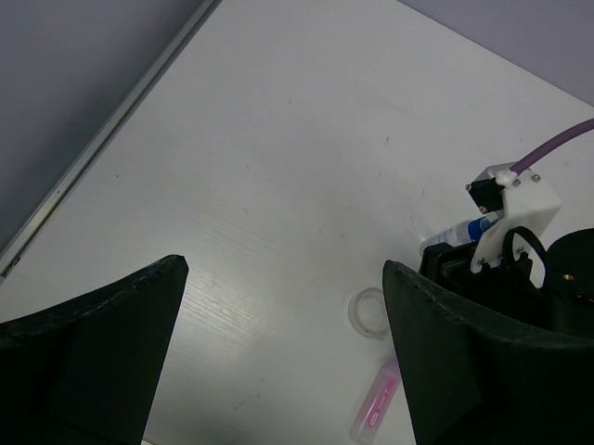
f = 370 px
Which is closer to the gripper's jaws: the pink highlighter near (366,425), or the metal edge strip near (13,252)? Answer in a sentence.
The fingertips lie closer to one of the pink highlighter near (366,425) and the metal edge strip near (13,252): the pink highlighter.

How far would my fingertips travel in a straight line to get to the bottle near (467,232) in centimetres? Answer in a sentence.
From the end effector fingertips to the bottle near (467,232) it is 28 cm.

